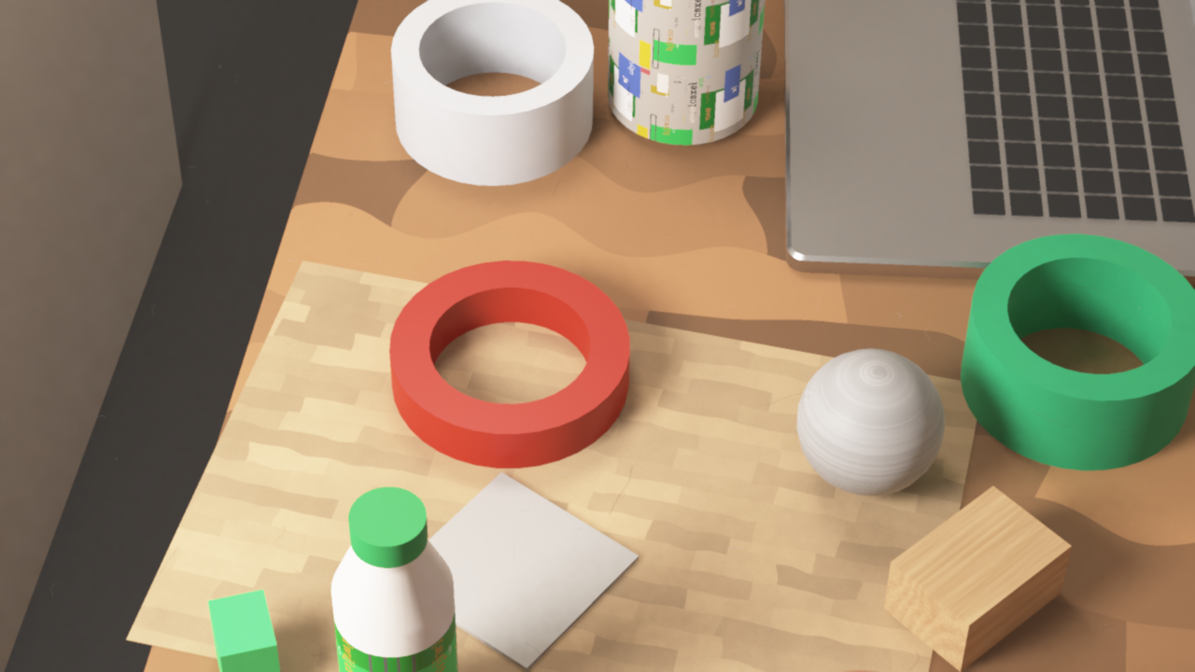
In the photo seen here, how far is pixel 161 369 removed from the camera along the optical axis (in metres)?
2.158

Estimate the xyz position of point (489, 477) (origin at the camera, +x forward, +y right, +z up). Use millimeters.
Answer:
(1186, -50, -65)

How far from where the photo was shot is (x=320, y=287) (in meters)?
1.271

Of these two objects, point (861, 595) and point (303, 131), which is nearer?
point (861, 595)

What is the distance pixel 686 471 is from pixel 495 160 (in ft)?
0.709

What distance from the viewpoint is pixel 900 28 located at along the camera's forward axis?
1.397 meters

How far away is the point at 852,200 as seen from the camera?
1.302 meters

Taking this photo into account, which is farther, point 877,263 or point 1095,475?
point 877,263

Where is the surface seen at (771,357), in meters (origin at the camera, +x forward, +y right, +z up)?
(1.241, 0.084, -0.010)

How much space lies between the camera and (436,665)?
102.5 cm

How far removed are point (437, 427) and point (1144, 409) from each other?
322mm

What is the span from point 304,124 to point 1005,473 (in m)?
1.294

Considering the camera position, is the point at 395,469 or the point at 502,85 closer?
the point at 395,469

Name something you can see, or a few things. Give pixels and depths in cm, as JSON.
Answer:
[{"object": "tile", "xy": [525, 568], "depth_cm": 114.6}]

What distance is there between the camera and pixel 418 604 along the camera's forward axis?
998mm

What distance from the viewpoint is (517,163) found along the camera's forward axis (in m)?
1.316

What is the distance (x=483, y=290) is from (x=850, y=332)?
7.10 inches

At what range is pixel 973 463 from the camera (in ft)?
3.923
